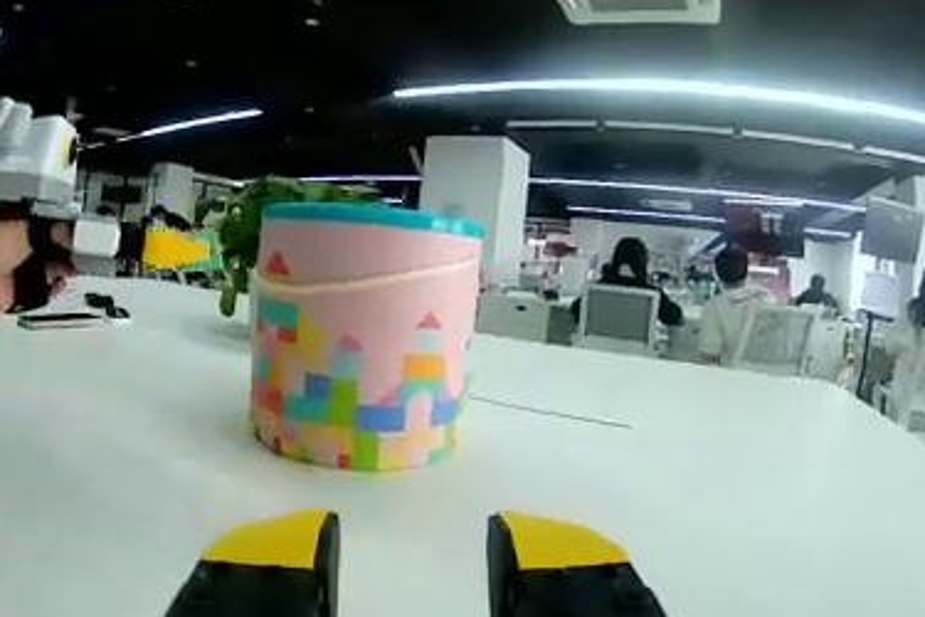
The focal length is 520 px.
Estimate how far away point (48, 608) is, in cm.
15.7
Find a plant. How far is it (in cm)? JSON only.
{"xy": [245, 211], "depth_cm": 83.0}
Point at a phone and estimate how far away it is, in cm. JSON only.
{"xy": [48, 319], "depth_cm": 77.3}
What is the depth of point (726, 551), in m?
0.249
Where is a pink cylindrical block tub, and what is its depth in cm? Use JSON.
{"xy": [366, 289], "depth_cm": 37.7}
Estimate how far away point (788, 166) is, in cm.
463.5
